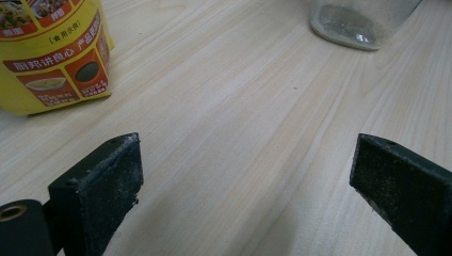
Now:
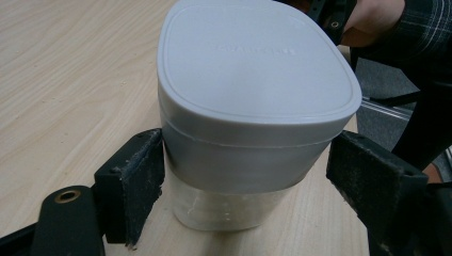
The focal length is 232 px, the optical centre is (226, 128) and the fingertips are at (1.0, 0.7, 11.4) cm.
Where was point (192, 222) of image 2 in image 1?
[321, 26]
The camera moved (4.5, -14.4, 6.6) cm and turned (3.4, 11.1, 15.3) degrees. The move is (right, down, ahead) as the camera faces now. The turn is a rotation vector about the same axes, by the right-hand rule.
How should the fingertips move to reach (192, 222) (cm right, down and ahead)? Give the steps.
In image 1: (321, 26)
Lens distortion: small
With the camera's turn undone = (321, 26) rotated by (-3.4, -11.1, -15.3) degrees = (245, 32)
Disparity in y = 32 - 222 = -190 px
Pixels from centre = 32 - 128 = -96 px
Depth = (focal length * move down - pixels from centre * move ahead) / disparity = (232 * (-14.4) - (-96) * 6.6) / (-190) = (-3340.8 - (-633.6)) / (-190) = -2707.2 / (-190) = 14.2 cm
Right of the camera = (x - centre x) * depth / focal length = (192 - 226) * 14.2 / 232 = -2.1 cm
Down from the camera = (y - centre y) * depth / focal length = (222 - 128) * 14.2 / 232 = 5.8 cm
From the fingertips = (right, down, depth) - fingertips = (-2.1, 5.8, 14.2) - (1.0, 0.7, 11.4) = (-3.1, 5.1, 2.8) cm
Between the fingers? no
